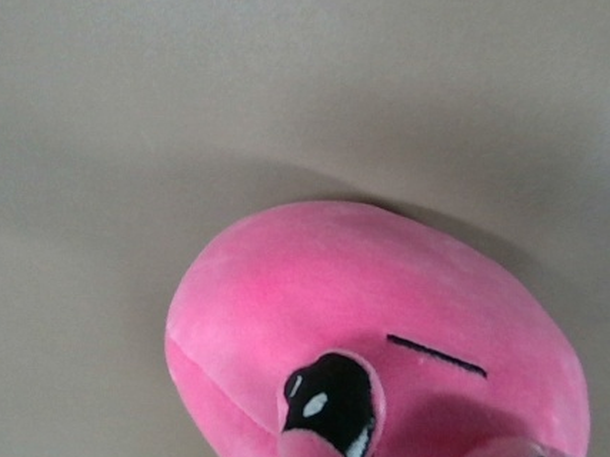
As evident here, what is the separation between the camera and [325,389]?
0.463 ft

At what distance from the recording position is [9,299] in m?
0.33

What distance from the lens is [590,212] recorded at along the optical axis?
276 mm

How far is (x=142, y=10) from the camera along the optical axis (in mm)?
274

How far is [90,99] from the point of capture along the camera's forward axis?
0.945 feet

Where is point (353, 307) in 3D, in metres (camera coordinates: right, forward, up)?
(0.016, 0.179, -0.026)

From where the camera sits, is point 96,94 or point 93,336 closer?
point 96,94

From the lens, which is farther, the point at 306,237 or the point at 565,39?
the point at 565,39

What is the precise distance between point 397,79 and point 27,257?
0.22m

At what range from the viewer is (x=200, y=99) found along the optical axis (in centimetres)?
28.2

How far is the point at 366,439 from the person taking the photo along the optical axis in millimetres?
133

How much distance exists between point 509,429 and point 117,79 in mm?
237

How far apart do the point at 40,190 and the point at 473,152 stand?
0.22 meters

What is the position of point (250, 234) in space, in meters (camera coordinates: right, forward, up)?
(-0.020, 0.209, -0.003)

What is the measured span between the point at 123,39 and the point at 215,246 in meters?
0.12

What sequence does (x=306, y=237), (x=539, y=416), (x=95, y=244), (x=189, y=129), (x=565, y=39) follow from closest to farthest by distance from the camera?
(x=539, y=416), (x=306, y=237), (x=565, y=39), (x=189, y=129), (x=95, y=244)

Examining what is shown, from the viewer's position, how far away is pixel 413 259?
7.55 inches

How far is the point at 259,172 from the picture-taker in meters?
0.29

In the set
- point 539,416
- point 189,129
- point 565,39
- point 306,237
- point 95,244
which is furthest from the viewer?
point 95,244

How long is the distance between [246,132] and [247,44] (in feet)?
0.13

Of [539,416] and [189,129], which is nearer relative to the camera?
[539,416]

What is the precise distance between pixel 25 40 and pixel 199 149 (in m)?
0.09

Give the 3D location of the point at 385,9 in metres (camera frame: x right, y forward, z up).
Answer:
(0.038, 0.261, 0.100)
